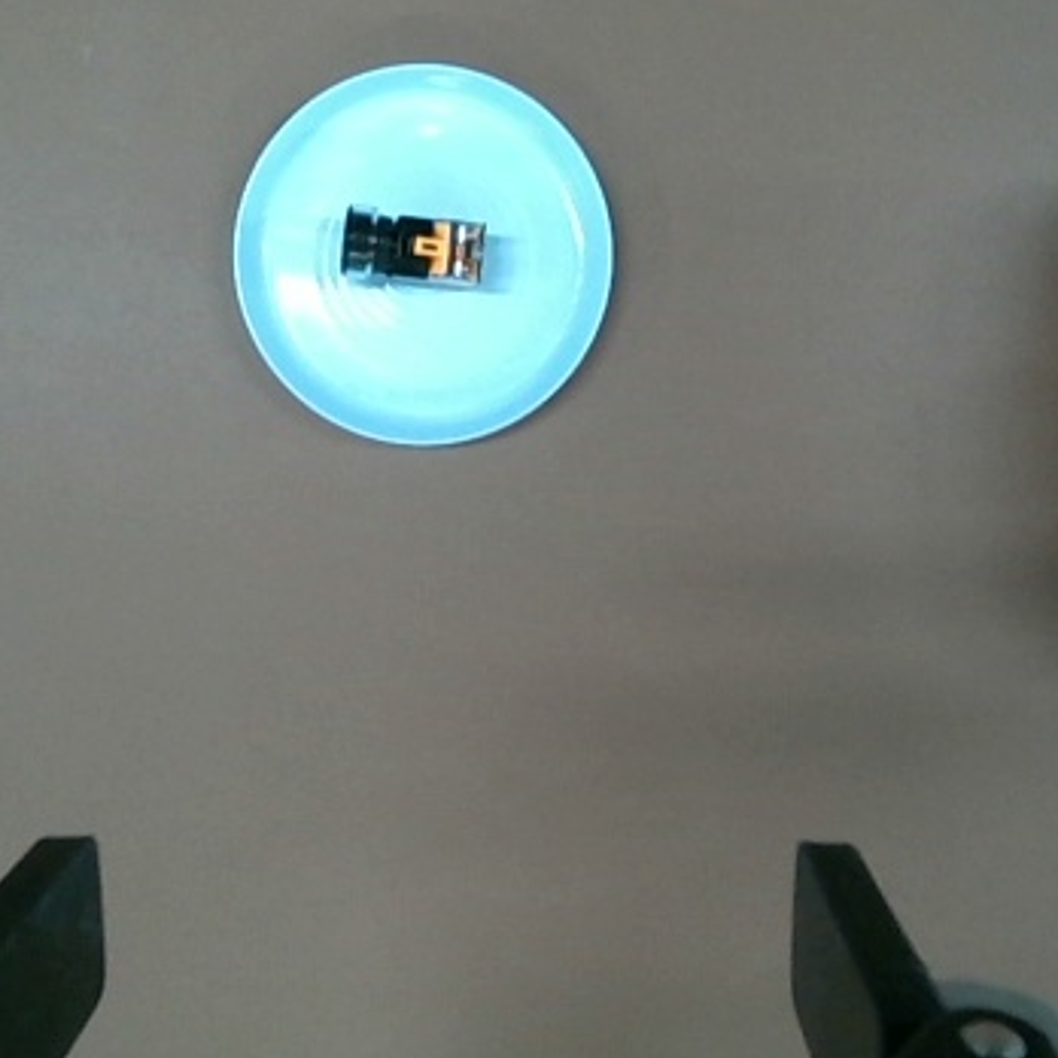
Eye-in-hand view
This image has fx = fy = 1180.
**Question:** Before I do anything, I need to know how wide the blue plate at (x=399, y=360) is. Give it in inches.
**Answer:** 7.3

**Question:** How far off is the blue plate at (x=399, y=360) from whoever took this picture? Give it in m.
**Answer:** 0.594

